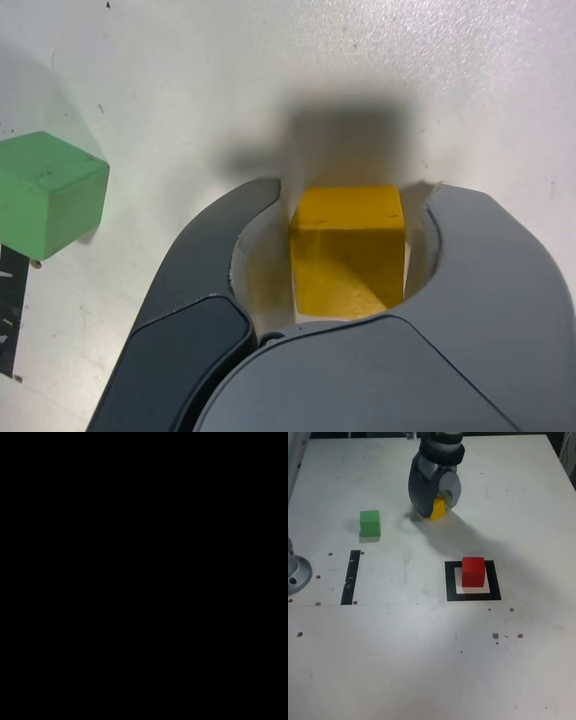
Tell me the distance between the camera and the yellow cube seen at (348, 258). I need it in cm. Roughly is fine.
12
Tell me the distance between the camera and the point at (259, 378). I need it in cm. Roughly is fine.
6
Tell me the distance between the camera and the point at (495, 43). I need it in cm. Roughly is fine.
12
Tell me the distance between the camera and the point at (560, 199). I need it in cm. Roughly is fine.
14
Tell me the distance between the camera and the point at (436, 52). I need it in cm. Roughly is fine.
13
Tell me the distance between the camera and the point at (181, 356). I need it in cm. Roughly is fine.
6
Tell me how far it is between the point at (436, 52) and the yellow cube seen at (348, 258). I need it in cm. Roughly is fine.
8
